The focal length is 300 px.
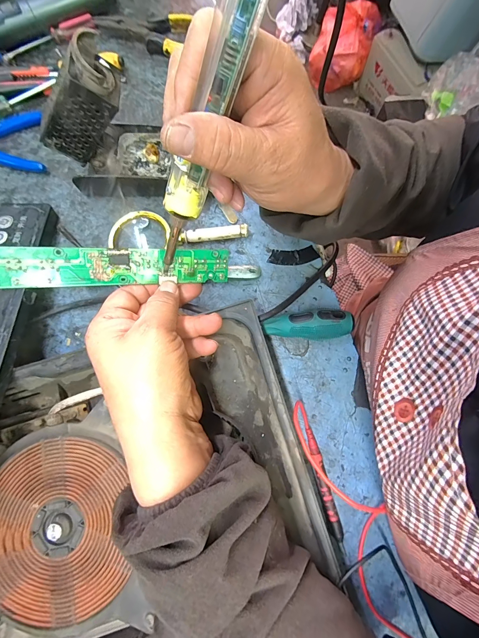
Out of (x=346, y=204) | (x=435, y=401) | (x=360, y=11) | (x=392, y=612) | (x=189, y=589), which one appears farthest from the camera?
(x=360, y=11)

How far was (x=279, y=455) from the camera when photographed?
0.275 meters

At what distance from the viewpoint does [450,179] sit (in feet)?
0.919

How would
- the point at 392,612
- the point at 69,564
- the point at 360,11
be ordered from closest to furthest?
the point at 69,564, the point at 392,612, the point at 360,11

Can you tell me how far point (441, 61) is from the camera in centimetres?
107.2

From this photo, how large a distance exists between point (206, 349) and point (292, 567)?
0.157 m

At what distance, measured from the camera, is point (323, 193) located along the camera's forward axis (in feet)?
0.691

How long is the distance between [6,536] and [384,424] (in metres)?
0.313

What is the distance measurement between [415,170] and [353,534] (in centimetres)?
33.2

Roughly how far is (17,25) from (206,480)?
0.556 meters

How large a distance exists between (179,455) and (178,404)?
0.032 meters

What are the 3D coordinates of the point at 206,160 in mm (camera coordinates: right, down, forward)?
(-18, -85, 163)

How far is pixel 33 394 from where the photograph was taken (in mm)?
299

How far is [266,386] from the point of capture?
0.276 meters

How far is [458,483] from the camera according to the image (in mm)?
145

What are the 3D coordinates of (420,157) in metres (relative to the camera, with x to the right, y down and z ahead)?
(0.153, -0.137, 0.257)

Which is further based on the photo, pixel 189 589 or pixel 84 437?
pixel 84 437

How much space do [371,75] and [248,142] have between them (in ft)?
4.978

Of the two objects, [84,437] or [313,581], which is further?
[84,437]

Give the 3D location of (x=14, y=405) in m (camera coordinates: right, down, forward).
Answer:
(-0.224, 0.087, 0.303)

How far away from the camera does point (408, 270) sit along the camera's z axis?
0.876 ft

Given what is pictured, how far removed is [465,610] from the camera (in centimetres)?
17.7
